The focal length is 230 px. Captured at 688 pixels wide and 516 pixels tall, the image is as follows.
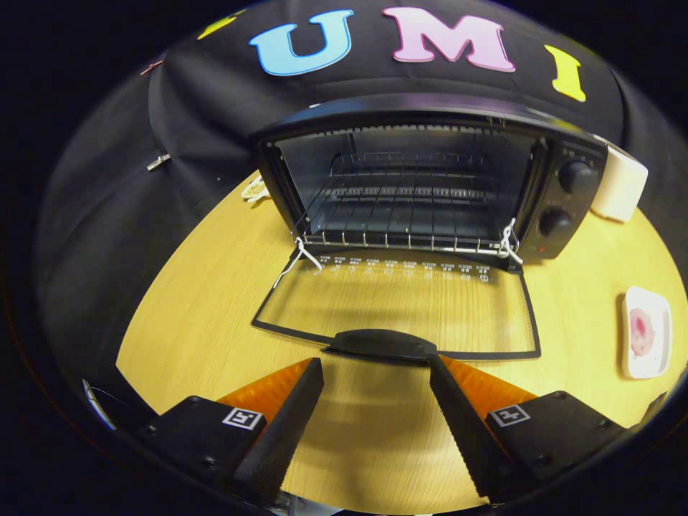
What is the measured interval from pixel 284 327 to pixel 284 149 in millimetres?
202

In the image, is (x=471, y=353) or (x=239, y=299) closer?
(x=471, y=353)

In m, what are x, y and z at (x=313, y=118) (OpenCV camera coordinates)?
(-0.030, -0.129, 0.158)

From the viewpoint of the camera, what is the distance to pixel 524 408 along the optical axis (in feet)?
0.17

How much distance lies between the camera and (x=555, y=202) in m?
0.14

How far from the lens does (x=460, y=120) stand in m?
0.12

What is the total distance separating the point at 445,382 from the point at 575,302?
0.23 metres

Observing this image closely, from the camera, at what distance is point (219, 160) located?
641 mm

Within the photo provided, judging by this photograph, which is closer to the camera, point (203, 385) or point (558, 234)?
point (558, 234)

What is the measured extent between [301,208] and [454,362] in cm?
22.3

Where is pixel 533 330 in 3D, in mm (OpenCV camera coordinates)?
(186, 82, 167)

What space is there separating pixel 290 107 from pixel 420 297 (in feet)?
2.38

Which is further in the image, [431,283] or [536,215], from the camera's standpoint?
[431,283]

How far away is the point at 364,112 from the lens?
0.14m

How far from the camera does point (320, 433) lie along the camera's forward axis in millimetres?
149

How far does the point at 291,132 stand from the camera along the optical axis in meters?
0.17

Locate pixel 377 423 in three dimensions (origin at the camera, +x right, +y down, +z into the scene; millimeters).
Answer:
(21, 157, 147)

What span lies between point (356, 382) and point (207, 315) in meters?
0.23

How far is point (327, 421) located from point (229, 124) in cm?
85.5

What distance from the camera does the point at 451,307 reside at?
0.695 feet

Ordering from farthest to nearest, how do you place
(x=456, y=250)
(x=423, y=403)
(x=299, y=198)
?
(x=299, y=198) → (x=456, y=250) → (x=423, y=403)

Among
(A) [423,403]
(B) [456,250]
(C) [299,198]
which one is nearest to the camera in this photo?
(A) [423,403]

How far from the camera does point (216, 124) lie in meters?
0.55
